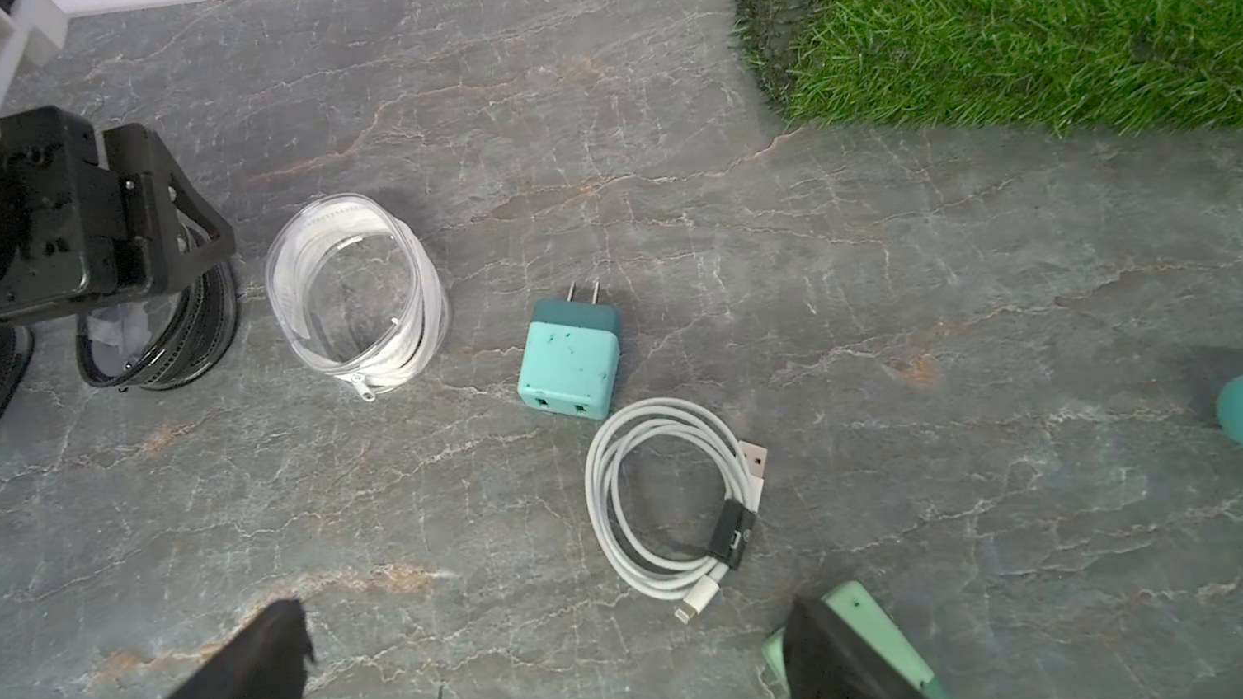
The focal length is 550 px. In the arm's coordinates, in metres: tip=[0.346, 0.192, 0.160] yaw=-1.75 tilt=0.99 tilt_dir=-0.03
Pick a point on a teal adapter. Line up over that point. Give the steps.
Teal adapter: at (571, 362)
Going straight down, the gripper lands at: (621, 648)
Gap right in the image ≈ -0.014 m
Gap up in the image ≈ 0.105 m
Image right, in the arm's axes = (cos(yaw), sin(yaw)) = (cos(-1.75), sin(-1.75)) = (-0.178, -0.984)
Image up, in the arm's axes = (-sin(yaw), cos(yaw)) = (0.984, -0.178)
Move = gap right * image right + gap up * image up = -0.014 * (-0.178, -0.984) + 0.105 * (0.984, -0.178) = (0.106, -0.005) m
New position = tip + move = (0.346, 0.192) + (0.106, -0.005) = (0.452, 0.187) m
Length of the move = sqrt(0.106^2 + (-0.005)^2) = 0.106 m
Lined up before the move (within 0.02 m)? 0.106 >= 0.02, so no
